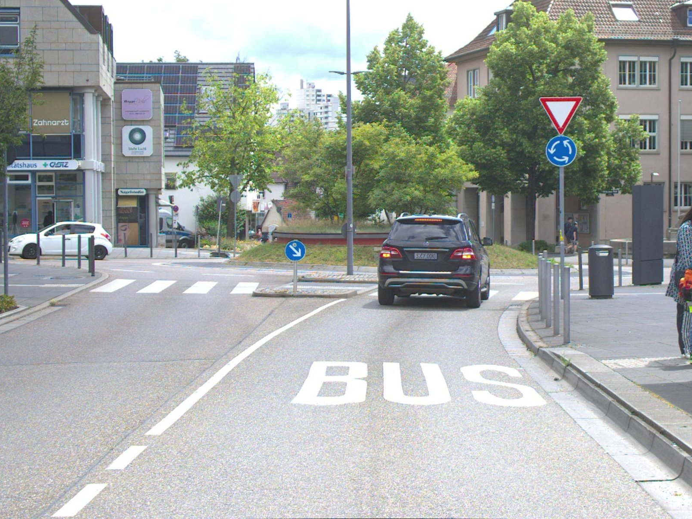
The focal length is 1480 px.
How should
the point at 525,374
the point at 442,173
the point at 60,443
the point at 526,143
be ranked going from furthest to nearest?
1. the point at 526,143
2. the point at 442,173
3. the point at 525,374
4. the point at 60,443

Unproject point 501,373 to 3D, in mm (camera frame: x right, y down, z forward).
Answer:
(1674, 1225, 15988)

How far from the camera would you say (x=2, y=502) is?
27.5 ft

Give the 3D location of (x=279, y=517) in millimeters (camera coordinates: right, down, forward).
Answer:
(-360, 1386, 8028)

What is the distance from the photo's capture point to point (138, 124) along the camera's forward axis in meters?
76.9

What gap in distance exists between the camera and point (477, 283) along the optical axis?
2684 centimetres

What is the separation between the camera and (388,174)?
51133 millimetres

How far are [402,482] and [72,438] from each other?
2962 millimetres

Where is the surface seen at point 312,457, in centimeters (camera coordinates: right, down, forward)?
(-23, 133, 1003)

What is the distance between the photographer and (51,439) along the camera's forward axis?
1087cm

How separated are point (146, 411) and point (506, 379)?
175 inches

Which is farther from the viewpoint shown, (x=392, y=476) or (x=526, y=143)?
(x=526, y=143)

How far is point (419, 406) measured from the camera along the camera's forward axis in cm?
1282

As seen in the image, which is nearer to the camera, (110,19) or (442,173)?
(442,173)

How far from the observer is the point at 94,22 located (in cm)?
6415

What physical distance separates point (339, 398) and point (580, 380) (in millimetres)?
2763

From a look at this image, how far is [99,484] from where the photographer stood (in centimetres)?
882

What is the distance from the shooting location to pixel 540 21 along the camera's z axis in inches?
2925

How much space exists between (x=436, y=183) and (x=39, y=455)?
3956 centimetres

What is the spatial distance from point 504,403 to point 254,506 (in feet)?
17.4

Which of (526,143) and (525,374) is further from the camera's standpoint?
(526,143)

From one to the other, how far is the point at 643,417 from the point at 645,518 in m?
3.22

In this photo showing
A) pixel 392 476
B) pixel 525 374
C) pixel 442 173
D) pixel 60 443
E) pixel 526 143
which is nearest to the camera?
pixel 392 476
